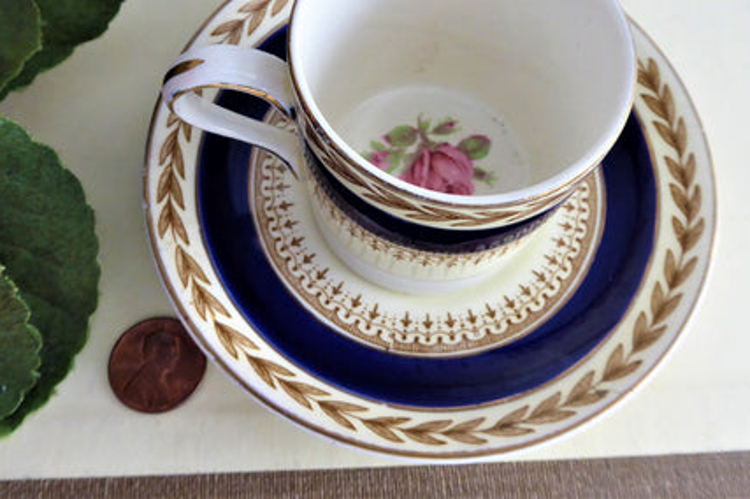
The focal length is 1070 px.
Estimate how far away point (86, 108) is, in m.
0.227
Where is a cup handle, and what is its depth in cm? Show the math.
Location: (236, 79)
Edge pixels: (174, 62), (297, 137)
Apparent size = √((297 - 174)² + (137 - 62)²) = 144 px
Real size ≈ 2.4 cm
Depth = focal length · real size / apparent size = 1070 · 2.4 / 144 = 17.8 cm
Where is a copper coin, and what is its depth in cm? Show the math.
Location: (155, 366)
Edge pixels: (122, 401), (187, 332)
Apparent size = √((187 - 122)² + (401 - 332)²) = 95 px
Real size ≈ 1.8 cm
Depth = focal length · real size / apparent size = 1070 · 1.8 / 95 = 20.3 cm
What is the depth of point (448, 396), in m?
0.188
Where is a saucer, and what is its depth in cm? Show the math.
Location: (434, 383)
Edge pixels: (155, 257), (692, 299)
Apparent size = √((692 - 155)² + (299 - 257)²) = 539 px
Real size ≈ 9.7 cm
Depth = focal length · real size / apparent size = 1070 · 9.7 / 539 = 19.3 cm
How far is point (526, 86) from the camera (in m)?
0.220
